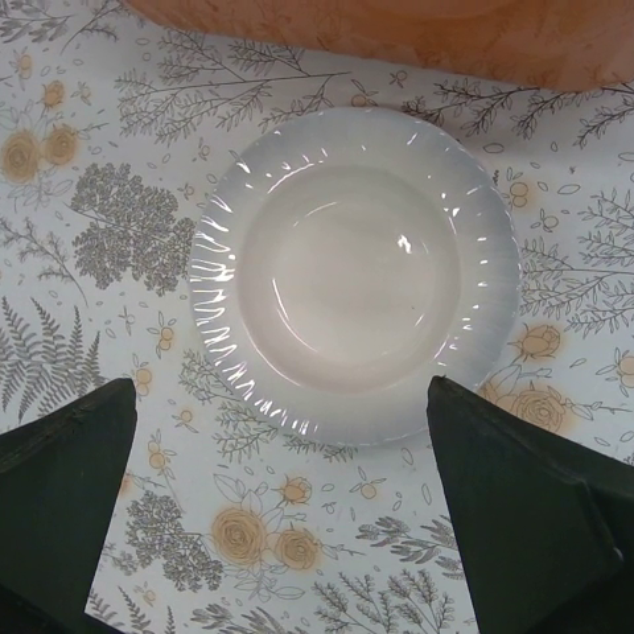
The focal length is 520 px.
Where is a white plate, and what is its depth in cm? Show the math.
Pixel: (354, 263)
Edges: (224, 377), (483, 170)
Size in pixels = √((483 − 224)² + (377 − 170)²) = 332 px
Real size ≈ 17.8 cm
Depth = focal length × real size ÷ size in pixels = 520 × 17.8 ÷ 332 = 27.9 cm
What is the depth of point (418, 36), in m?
0.231
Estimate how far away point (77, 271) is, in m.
0.384
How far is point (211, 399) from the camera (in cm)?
35.2
